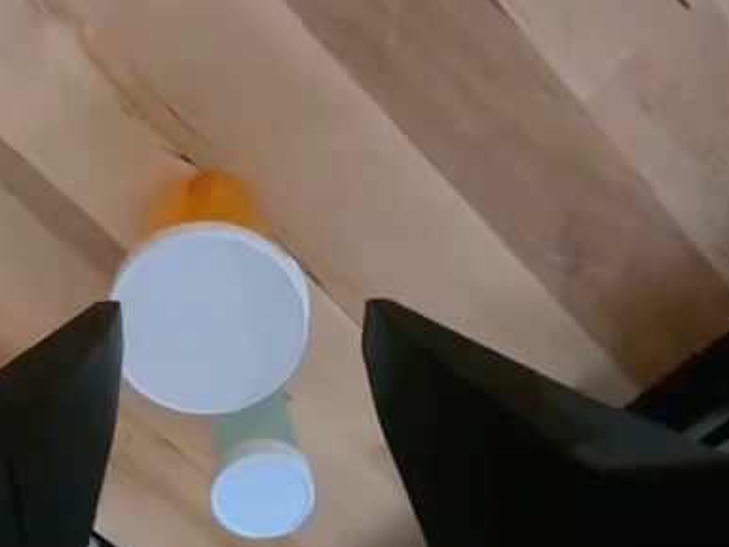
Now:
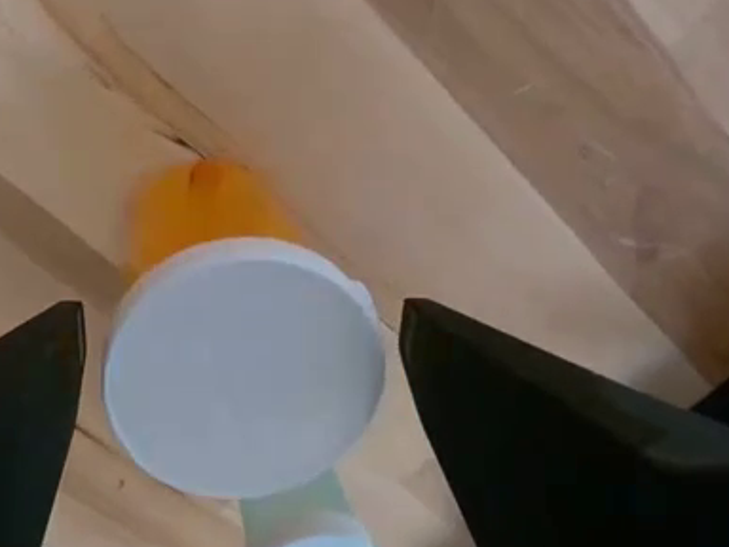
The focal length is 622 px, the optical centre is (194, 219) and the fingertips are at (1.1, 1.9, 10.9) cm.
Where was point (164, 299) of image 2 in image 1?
[150, 265]
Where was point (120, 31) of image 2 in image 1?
[143, 72]
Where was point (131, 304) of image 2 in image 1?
[125, 266]
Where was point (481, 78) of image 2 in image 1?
[425, 117]
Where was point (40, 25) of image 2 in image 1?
[81, 65]
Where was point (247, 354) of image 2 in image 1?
[207, 299]
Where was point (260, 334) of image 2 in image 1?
[216, 285]
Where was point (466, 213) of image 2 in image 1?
[415, 225]
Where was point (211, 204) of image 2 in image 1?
[204, 205]
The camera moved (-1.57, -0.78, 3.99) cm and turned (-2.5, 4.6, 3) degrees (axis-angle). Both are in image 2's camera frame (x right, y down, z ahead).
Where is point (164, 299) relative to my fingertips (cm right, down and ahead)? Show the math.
Match in image 1: (150, 265)
Lens distortion: small
With the camera's turn undone = (150, 265) rotated by (2.5, -4.6, -3) degrees = (101, 242)
Shift in x = 101 − 164 = -63 px
Pixels from centre = 101 − 194 = -93 px
Depth = (focal length × move right − pixels from centre × move ahead) / shift = (622 × (-1.57) − (-93) × 3.99) / (-63) = (-976.54 − (-371.07)) / (-63) = -605.47 / (-63) = 9.6 cm
Right of the camera = (x − centre x) × depth / focal length = (164 − 194) × 9.6 / 622 = -0.5 cm
Down from the camera = (y − centre y) × depth / focal length = (299 − 219) × 9.6 / 622 = 1.2 cm
From the fingertips = (right, down, depth) − fingertips = (-0.5, 1.2, 9.6) − (1.1, 1.9, 10.9) = (-1.6, -0.7, -1.3) cm
Would the fingertips close on that exact spot? maybe
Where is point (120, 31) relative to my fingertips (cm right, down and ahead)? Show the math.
Match in image 1: (143, 72)
Lens distortion: small
With the camera's turn undone = (143, 72) rotated by (2.5, -4.6, -3) degrees = (83, 46)
Shift in x = 83 − 120 = -37 px
Pixels from centre = 83 − 194 = -111 px
Depth = (focal length × move right − pixels from centre × move ahead) / shift = (622 × (-1.57) − (-111) × 3.99) / (-37) = (-976.54 − (-442.89)) / (-37) = -533.65 / (-37) = 14.4 cm
Right of the camera = (x − centre x) × depth / focal length = (120 − 194) × 14.4 / 622 = -1.7 cm
Down from the camera = (y − centre y) × depth / focal length = (31 − 219) × 14.4 / 622 = -4.4 cm
From the fingertips = (right, down, depth) − fingertips = (-1.7, -4.4, 14.4) − (1.1, 1.9, 10.9) = (-2.8, -6.3, 3.5) cm
Would the fingertips close on that exact spot? no
